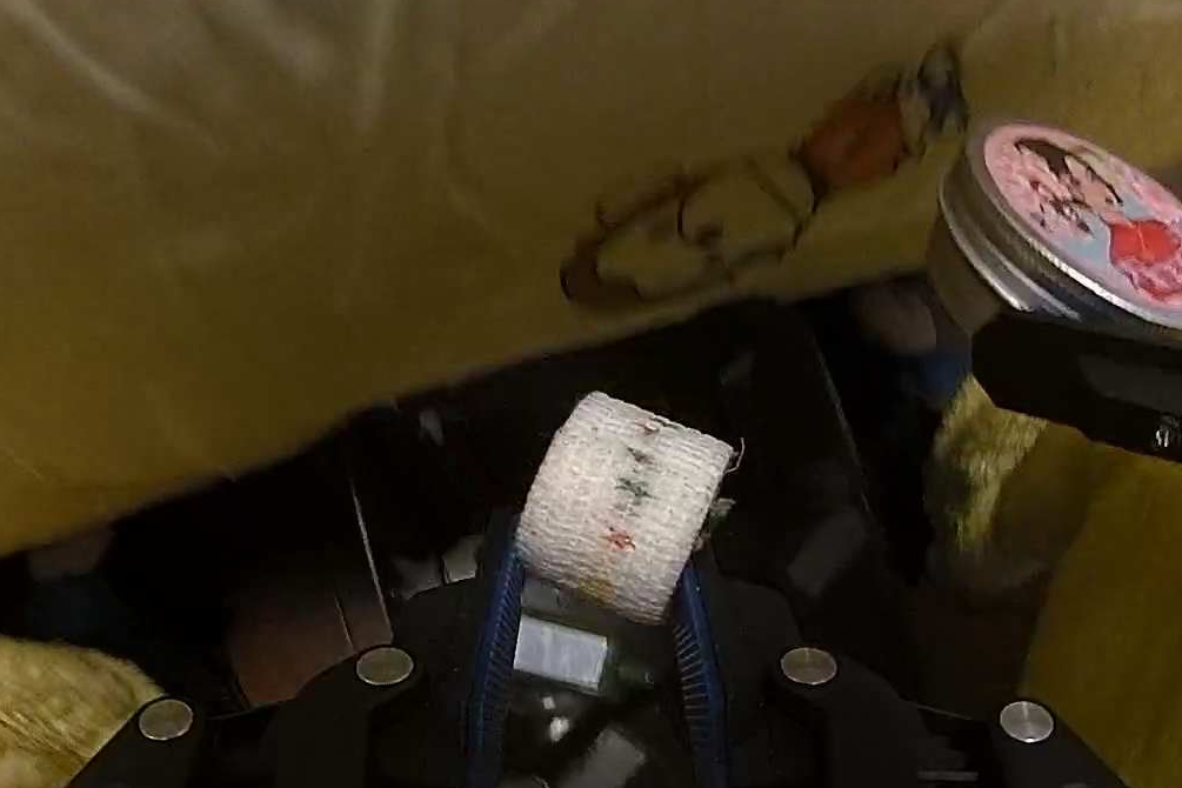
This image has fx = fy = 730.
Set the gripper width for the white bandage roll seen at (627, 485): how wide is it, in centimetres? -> 2.5
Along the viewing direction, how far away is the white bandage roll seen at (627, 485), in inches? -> 4.1
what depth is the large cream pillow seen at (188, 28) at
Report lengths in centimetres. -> 7.8
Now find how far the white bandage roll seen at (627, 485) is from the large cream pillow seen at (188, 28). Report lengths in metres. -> 0.089
